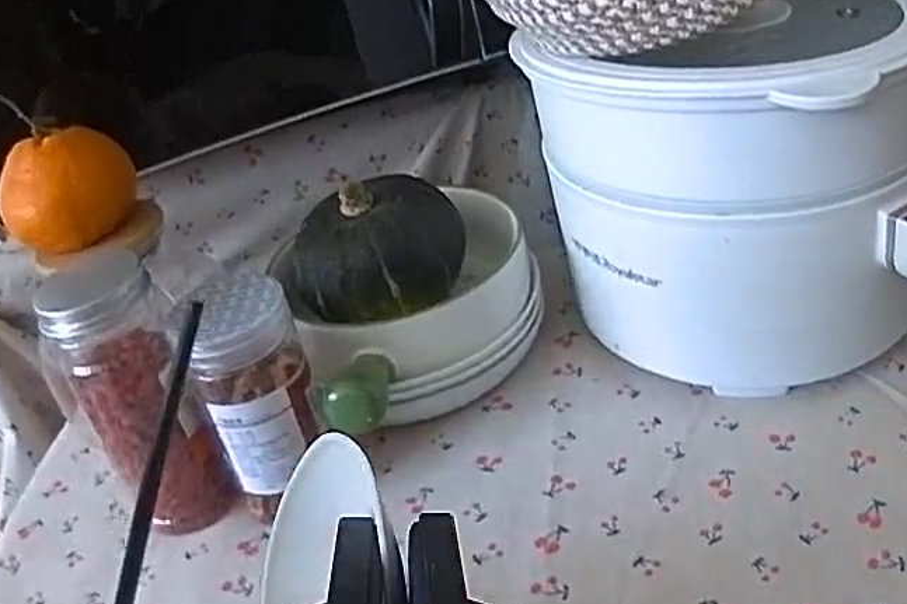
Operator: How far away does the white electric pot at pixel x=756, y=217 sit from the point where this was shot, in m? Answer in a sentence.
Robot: From the lens, the white electric pot at pixel x=756, y=217 is about 0.357 m away.
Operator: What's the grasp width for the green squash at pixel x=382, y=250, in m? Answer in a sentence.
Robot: A grasp on the green squash at pixel x=382, y=250 requires a jaw opening of about 0.097 m.
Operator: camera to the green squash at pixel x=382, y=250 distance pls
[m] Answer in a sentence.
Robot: Measured from the camera, the green squash at pixel x=382, y=250 is 0.454 m away.
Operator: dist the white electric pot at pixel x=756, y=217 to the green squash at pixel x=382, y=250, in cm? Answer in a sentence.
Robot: The direct distance between the white electric pot at pixel x=756, y=217 and the green squash at pixel x=382, y=250 works out to 19.3 cm.
